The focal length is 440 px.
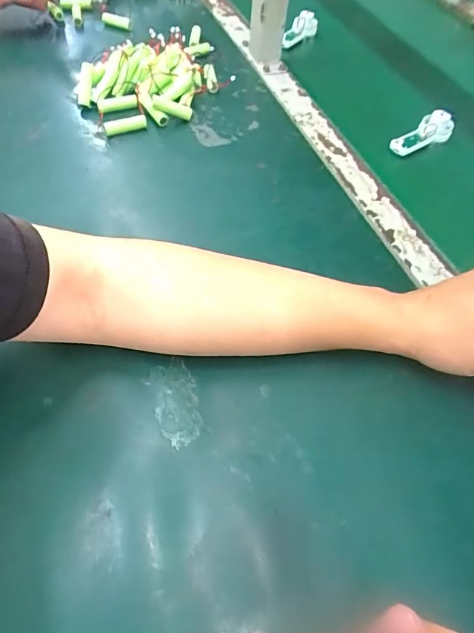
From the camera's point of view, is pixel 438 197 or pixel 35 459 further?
pixel 438 197

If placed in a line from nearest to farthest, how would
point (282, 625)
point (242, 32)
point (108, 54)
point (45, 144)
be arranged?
point (282, 625)
point (45, 144)
point (108, 54)
point (242, 32)

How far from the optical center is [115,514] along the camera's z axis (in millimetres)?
286

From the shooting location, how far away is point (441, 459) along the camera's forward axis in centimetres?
31.2

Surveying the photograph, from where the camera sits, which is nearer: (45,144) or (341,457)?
(341,457)

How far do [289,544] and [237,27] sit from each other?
0.769 m

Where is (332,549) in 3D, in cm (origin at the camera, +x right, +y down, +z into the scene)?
(6.1, 14.9, 28.2)

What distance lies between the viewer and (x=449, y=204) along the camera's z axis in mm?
604

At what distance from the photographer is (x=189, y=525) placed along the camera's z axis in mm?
288

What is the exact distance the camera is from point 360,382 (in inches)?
13.56

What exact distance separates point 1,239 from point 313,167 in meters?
0.364

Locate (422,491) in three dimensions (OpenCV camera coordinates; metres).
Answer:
(0.125, 0.118, 0.300)

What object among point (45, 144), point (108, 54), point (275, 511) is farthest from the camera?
point (108, 54)

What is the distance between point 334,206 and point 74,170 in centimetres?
28.7

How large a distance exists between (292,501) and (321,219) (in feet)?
0.923

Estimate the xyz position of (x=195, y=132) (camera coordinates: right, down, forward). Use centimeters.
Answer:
(-5.1, -22.4, 54.1)

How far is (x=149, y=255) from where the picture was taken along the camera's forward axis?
33.2 centimetres

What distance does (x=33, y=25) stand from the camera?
2.287ft

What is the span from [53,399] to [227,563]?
0.561 feet

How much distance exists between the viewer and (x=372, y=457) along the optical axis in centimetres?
31.4

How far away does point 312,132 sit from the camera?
56.0 centimetres

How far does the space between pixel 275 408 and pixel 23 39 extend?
27.38 inches

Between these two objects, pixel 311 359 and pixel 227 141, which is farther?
pixel 227 141
